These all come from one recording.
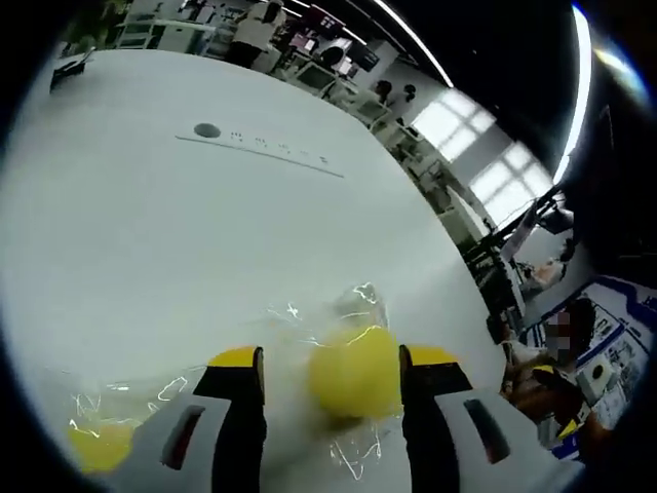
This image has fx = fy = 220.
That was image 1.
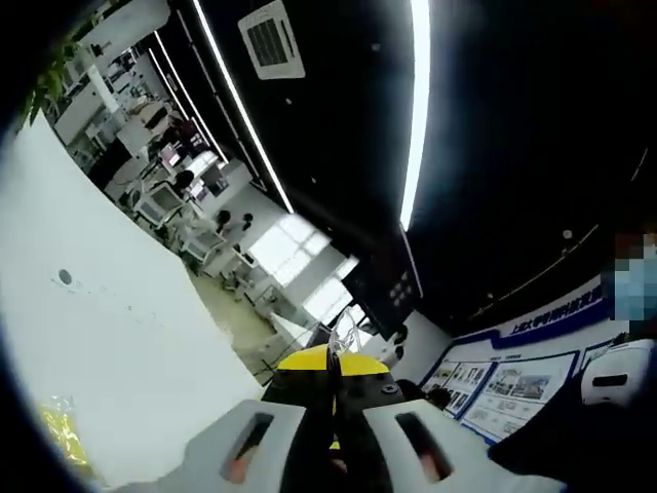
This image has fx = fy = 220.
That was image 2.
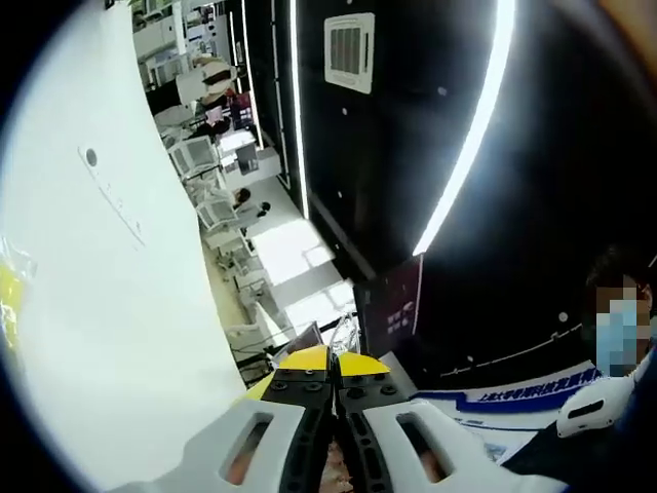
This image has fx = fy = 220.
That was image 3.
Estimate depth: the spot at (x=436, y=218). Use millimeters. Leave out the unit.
1907
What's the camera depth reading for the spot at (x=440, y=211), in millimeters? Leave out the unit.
1832
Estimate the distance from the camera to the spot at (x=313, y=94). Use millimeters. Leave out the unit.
3014
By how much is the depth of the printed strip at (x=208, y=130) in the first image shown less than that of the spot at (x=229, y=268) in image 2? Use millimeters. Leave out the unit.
4181
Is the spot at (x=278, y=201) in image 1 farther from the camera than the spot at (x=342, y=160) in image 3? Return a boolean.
False
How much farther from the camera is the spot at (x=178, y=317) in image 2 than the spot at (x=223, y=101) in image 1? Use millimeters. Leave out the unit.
262
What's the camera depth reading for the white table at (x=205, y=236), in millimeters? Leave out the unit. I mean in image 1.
161
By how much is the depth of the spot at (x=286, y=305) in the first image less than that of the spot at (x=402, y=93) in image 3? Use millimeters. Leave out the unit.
1548
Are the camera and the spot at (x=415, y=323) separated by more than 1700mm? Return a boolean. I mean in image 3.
False
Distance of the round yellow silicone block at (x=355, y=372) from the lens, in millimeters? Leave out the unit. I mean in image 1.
127
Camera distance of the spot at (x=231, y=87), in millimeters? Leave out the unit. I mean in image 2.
2778
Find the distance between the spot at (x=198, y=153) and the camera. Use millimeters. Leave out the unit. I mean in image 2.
2634
